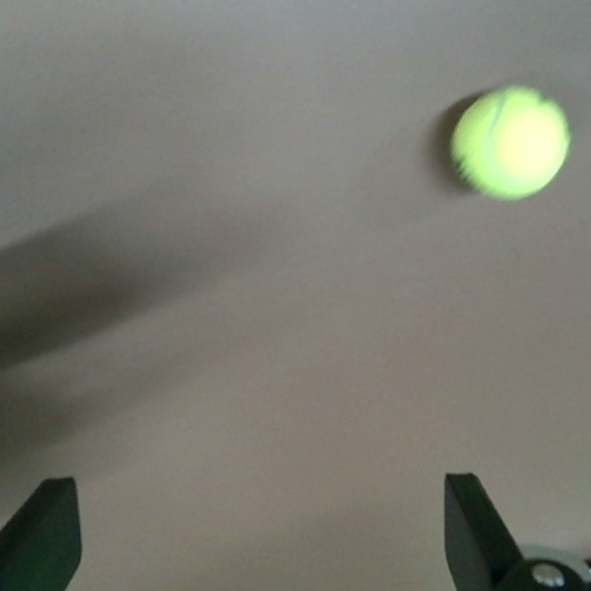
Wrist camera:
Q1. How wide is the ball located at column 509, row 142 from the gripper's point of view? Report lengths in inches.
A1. 2.6 inches.

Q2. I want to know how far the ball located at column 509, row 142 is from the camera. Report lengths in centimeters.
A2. 36.8 centimeters.

